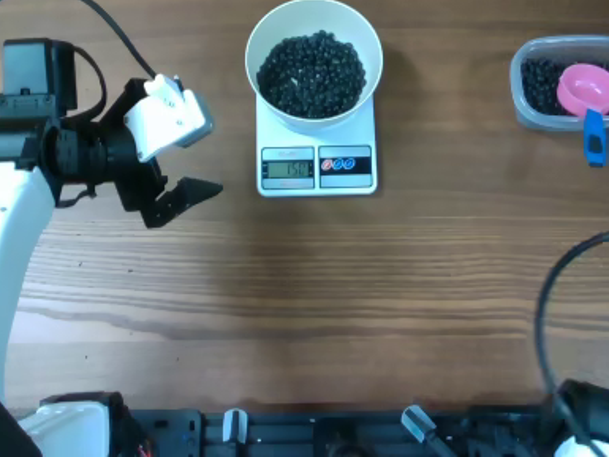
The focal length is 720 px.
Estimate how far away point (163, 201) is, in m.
0.699
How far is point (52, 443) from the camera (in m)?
0.561
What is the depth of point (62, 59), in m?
0.630
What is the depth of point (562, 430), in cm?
69.7
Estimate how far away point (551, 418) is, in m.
0.704
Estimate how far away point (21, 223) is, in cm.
51.0
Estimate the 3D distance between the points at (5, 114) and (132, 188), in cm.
14.3
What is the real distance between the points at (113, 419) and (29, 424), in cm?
13.4
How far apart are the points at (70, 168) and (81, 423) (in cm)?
22.6
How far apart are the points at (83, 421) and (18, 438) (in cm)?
20.3
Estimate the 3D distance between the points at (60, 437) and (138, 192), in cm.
22.7
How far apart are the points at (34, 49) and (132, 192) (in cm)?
16.6
